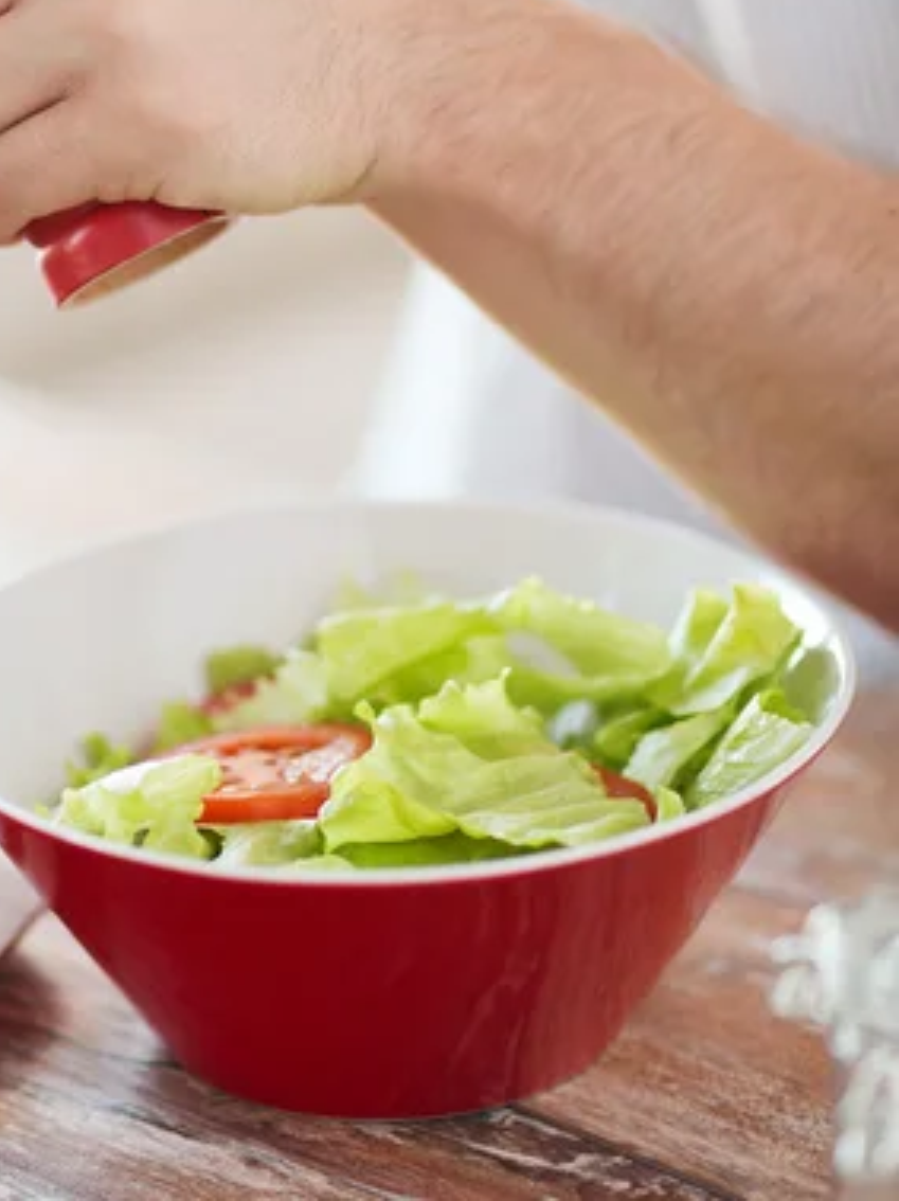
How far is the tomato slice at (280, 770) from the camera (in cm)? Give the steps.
Edges: (191, 751), (367, 732)
Actual size ≈ 4.1 cm
Apparent size = √((367 − 191)² + (751 − 732)²) = 177 px
Focal length ≈ 4750 px
Depth = focal length × actual size / apparent size = 4750 × 4.1 / 177 = 110.0 cm
